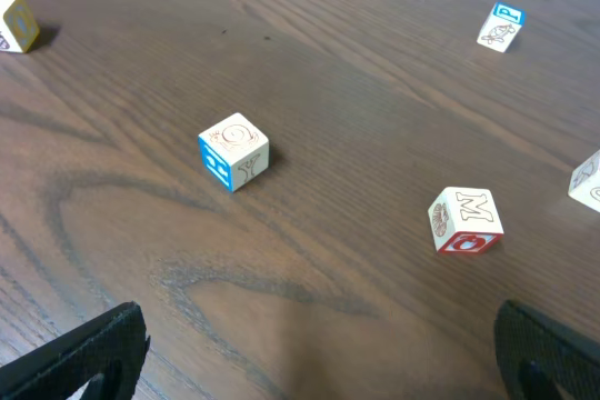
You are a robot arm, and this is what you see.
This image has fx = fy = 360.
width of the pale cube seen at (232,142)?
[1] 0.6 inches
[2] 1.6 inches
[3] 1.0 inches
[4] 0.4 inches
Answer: 2
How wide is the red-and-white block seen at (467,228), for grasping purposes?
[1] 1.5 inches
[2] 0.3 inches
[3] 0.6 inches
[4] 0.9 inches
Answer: 1
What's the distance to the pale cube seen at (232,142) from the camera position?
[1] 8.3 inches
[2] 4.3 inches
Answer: 1
